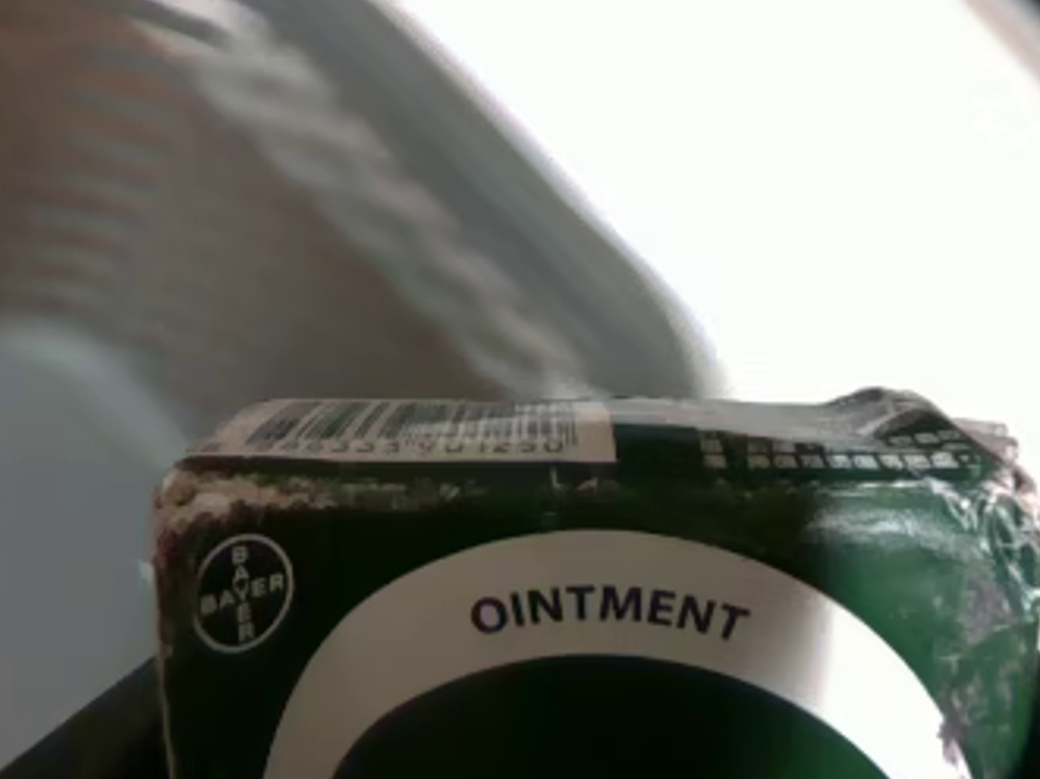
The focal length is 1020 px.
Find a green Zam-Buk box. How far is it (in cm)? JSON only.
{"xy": [598, 645], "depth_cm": 6.3}
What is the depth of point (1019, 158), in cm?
44.4
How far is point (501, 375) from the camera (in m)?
0.39
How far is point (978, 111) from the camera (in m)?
0.44
